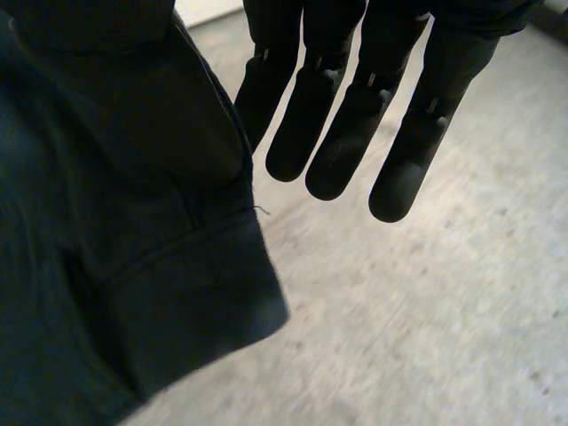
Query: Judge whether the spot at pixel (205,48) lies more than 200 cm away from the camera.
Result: Nope
